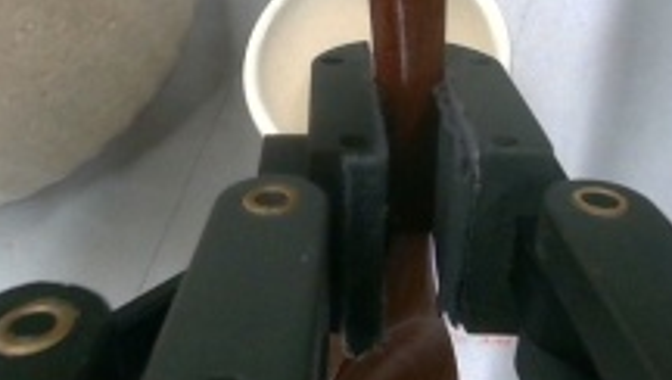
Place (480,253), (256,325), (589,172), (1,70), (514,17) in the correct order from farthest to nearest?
(514,17) → (589,172) → (1,70) → (480,253) → (256,325)

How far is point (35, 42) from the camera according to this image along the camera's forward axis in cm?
16.6

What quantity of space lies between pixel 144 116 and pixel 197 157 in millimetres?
27

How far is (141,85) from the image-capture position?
0.688 ft

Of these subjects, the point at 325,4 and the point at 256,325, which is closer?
the point at 256,325

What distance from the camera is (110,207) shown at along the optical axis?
23.2cm

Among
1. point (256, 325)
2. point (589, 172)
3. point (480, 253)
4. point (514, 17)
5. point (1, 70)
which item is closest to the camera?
point (256, 325)

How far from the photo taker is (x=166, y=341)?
0.175ft

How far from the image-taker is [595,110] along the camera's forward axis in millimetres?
212

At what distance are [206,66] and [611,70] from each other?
0.139m

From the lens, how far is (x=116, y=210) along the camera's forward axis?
23.1cm

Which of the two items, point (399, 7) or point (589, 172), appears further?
point (589, 172)

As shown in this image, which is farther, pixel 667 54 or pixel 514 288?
pixel 667 54

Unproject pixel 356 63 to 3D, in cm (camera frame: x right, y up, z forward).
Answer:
(0.3, 1.8, 9.4)

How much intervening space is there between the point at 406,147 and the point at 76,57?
0.401 feet

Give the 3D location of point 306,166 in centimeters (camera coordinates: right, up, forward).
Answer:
(-0.4, 0.3, 8.1)

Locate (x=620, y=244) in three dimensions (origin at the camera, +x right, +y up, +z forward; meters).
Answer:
(0.027, -0.005, 0.063)

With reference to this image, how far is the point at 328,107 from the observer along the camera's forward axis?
84mm

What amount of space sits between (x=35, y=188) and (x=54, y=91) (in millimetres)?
47

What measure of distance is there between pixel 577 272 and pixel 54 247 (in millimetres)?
207

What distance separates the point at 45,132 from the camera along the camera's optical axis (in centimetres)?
19.1

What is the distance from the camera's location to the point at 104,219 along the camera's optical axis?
0.231m

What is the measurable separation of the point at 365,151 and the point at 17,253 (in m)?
0.195
